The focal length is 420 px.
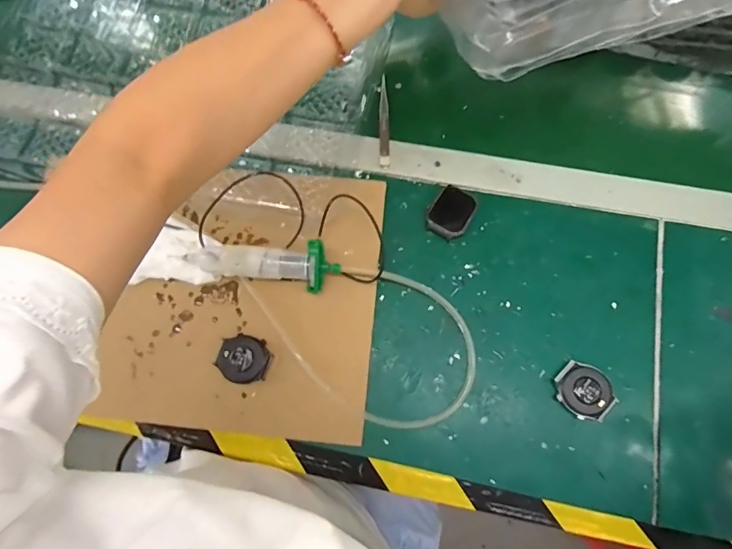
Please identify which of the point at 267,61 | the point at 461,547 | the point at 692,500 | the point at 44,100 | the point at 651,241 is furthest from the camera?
the point at 461,547

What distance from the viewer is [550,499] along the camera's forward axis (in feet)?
1.194

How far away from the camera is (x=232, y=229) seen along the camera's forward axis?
1.436 ft

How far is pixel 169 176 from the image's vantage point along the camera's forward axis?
0.840 feet

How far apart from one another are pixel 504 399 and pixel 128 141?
1.170ft

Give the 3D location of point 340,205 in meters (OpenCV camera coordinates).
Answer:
(-0.026, -0.071, 0.430)

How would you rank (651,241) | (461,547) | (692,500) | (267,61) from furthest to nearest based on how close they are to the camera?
1. (461,547)
2. (651,241)
3. (692,500)
4. (267,61)

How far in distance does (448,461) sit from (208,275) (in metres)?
0.284

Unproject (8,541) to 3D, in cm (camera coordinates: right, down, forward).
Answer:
(-11.8, 8.8, 13.9)

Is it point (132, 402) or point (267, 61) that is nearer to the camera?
point (267, 61)

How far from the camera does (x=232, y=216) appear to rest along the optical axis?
1.441ft

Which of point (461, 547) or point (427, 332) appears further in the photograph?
point (461, 547)

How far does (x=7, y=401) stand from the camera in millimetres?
156

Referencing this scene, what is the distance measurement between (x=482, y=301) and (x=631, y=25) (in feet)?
0.792

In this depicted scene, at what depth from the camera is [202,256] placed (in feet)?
1.292

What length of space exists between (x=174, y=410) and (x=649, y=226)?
0.498 meters

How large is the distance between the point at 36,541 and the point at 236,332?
0.260 metres

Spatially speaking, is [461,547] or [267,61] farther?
[461,547]

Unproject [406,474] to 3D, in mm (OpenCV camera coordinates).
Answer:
(36, 178, 374)

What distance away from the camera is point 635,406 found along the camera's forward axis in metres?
0.381

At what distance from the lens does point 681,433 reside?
0.378 m

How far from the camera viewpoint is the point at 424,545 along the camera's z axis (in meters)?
0.538

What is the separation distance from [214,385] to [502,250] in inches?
12.18
